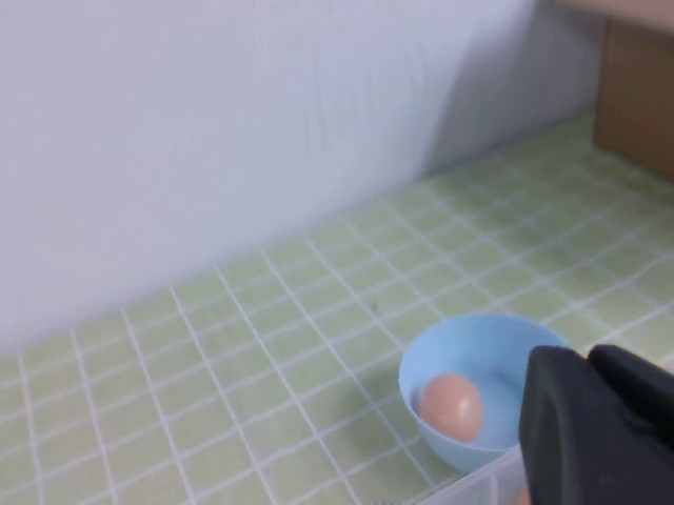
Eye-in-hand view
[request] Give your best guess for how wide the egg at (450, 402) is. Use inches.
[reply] 1.7 inches
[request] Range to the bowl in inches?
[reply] 18.7 inches
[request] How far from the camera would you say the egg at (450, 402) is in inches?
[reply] 16.8 inches
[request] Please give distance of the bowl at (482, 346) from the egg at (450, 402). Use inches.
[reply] 2.6 inches
